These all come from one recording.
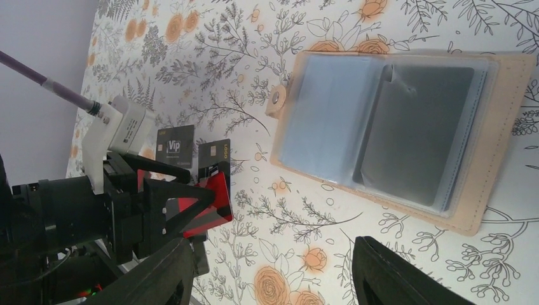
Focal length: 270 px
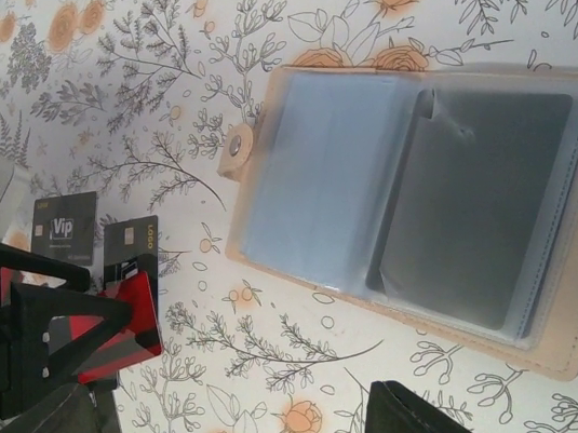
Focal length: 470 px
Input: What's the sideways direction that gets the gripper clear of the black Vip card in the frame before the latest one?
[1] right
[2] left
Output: 1
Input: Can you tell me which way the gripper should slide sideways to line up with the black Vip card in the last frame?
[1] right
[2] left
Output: 2
